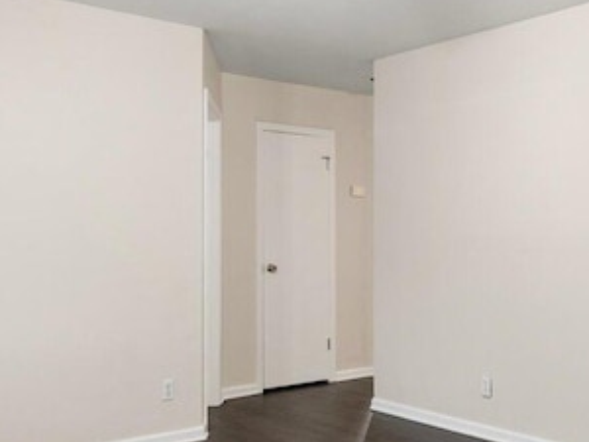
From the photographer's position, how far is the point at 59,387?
4244 mm

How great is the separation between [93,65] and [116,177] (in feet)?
2.10

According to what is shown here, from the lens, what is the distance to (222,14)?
440cm

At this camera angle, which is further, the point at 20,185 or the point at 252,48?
the point at 252,48

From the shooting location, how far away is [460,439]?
442 cm

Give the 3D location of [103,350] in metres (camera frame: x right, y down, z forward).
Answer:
(-1.08, 0.76, 4.39)

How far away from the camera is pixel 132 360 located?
14.7 ft

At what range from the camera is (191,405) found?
183 inches

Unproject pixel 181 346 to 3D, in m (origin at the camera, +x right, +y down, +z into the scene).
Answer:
(-0.68, 0.79, 4.67)

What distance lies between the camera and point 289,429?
4.82 metres

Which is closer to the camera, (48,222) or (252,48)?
(48,222)

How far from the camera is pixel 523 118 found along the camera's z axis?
4.24 meters

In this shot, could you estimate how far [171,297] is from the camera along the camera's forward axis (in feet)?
15.3

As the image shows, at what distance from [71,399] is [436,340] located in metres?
2.25

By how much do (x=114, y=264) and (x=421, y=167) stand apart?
2.08 meters

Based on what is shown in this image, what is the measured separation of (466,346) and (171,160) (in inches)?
86.5

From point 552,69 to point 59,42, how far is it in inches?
109

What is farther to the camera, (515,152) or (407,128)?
(407,128)

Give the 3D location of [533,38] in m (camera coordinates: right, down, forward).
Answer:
(1.42, -1.09, 4.19)

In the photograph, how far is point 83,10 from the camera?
4424mm

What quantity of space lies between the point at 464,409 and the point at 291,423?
3.96 ft
